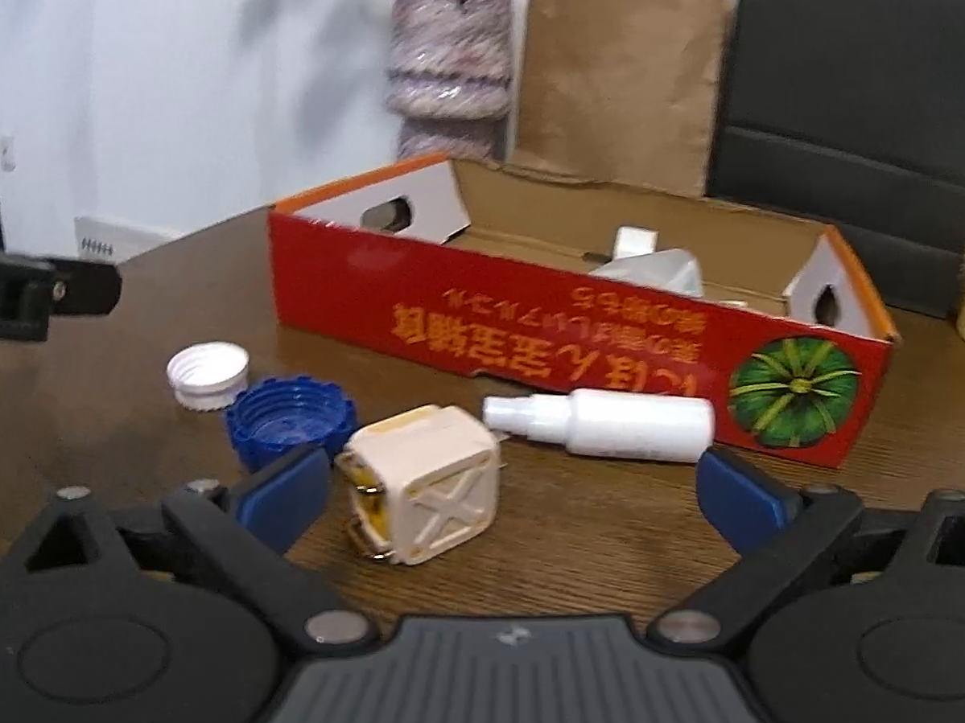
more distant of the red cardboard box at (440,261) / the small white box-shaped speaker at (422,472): red cardboard box
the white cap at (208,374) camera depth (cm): 25.6
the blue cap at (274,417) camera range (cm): 23.8
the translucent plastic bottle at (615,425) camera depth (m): 0.245
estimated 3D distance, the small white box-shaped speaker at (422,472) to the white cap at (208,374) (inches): 5.6
